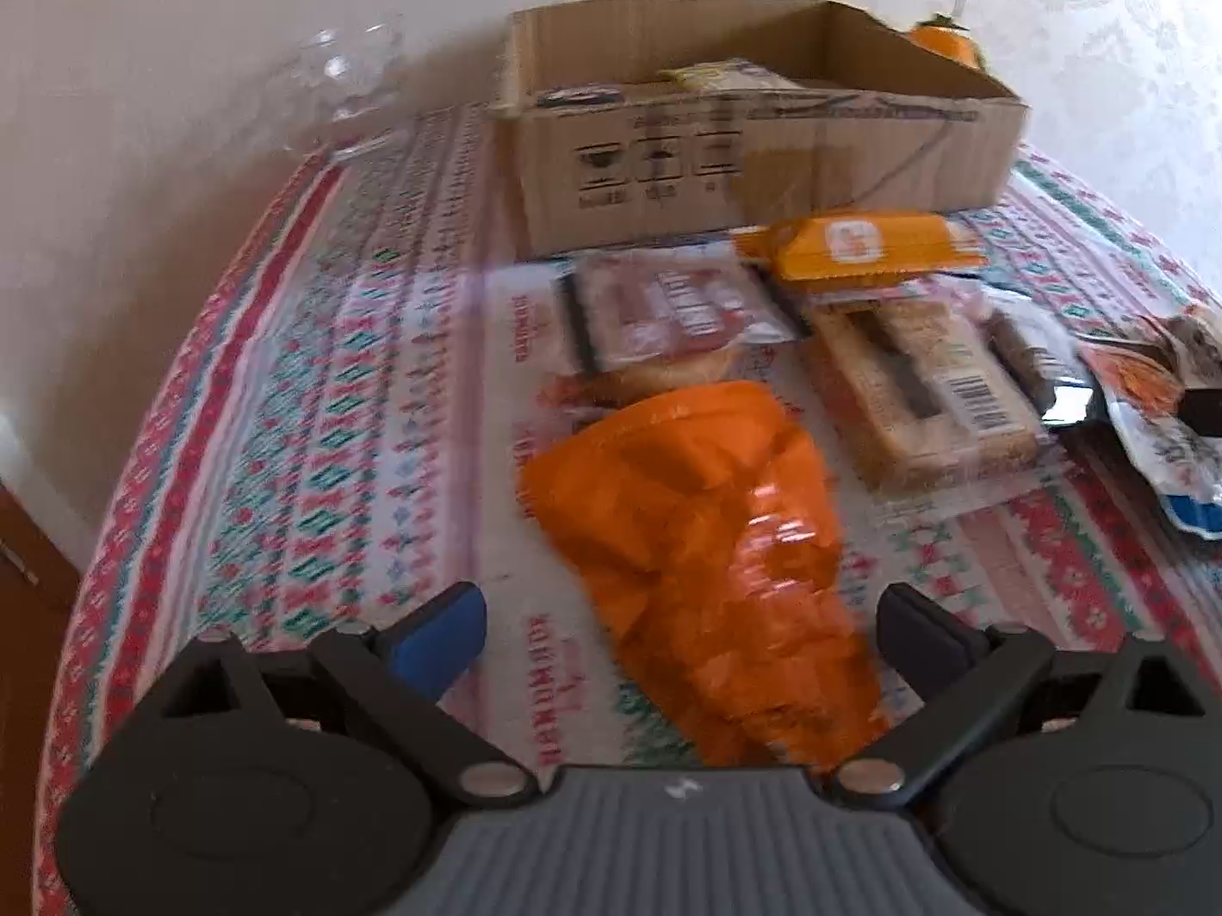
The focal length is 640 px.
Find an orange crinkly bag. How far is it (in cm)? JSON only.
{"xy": [713, 541], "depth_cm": 13.0}
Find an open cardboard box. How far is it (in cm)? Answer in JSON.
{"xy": [758, 152], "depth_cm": 24.6}
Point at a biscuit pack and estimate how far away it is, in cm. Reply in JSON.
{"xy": [921, 394], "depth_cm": 17.9}
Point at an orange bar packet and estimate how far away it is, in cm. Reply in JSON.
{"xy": [860, 247], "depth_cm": 19.3}
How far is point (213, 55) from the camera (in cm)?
32.7
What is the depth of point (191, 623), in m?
0.144
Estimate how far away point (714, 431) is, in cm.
14.0
